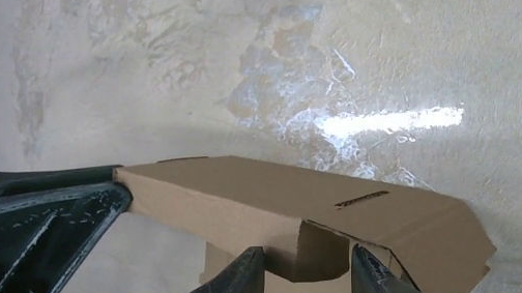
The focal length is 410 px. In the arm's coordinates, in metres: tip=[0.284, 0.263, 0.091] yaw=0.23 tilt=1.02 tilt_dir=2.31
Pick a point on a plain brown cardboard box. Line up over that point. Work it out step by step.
Plain brown cardboard box: pixel (305, 214)
Going straight down, the gripper lands at: (305, 255)
Error right in the image ~ 0.000 m
Error up in the image ~ 0.014 m
Image right, in the arm's axes = (cos(yaw), sin(yaw)) = (cos(0.23), sin(0.23)) = (0.974, 0.228)
Image up, in the arm's axes = (-sin(yaw), cos(yaw)) = (-0.228, 0.974)
Move = error right * image right + error up * image up = 0.000 * (0.974, 0.228) + 0.014 * (-0.228, 0.974) = (-0.003, 0.014) m
Target = tip + move = (0.284, 0.263) + (-0.003, 0.014) = (0.281, 0.277) m
Length of the move = sqrt((-0.003)**2 + 0.014**2) = 0.014 m
Lined up before the move (within 0.02 m)? 0.014 < 0.02, so yes
